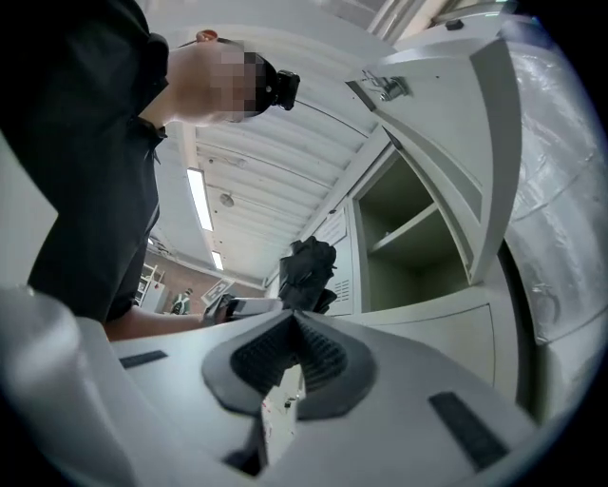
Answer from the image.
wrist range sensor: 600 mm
[request] How far is the spot seen at (306, 273) from pixel (310, 177) (metres)? Digits only.
[reply] 1.63
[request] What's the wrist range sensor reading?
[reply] The wrist range sensor reads 600 mm.
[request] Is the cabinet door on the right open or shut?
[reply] The cabinet door is open.
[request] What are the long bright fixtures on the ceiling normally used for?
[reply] Lighting the room
[request] distance camera the spot seen at (306, 273)
I need it in metres. Digits only.
[reply] 0.23
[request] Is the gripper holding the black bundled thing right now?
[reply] No, the black bundle is beyond the gripper's jaws, not held in them.
